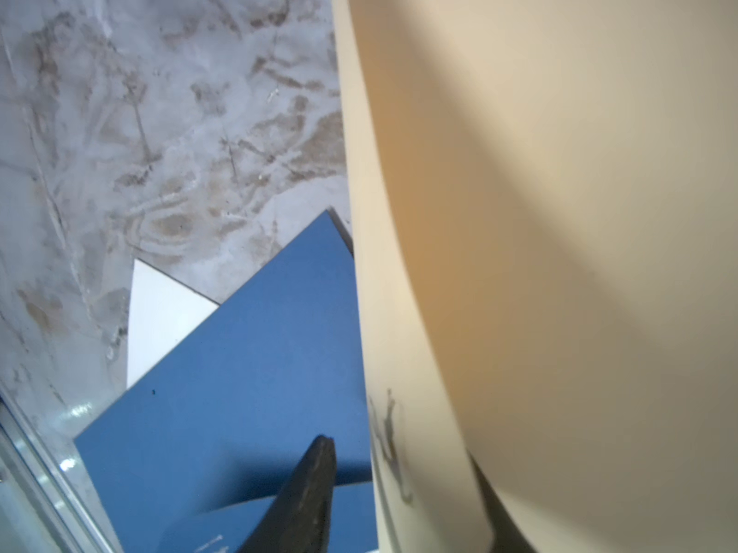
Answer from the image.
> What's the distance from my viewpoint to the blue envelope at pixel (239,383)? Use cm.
I'd estimate 14.0 centimeters.
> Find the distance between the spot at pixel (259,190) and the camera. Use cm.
I'd say 12.5 centimeters.
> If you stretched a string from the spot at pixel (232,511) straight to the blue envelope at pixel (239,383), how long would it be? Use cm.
They're about 5.3 centimeters apart.
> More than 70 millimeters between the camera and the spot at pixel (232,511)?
Yes
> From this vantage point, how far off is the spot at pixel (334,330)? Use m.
I'd estimate 0.115 meters.
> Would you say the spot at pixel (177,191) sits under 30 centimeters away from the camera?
Yes
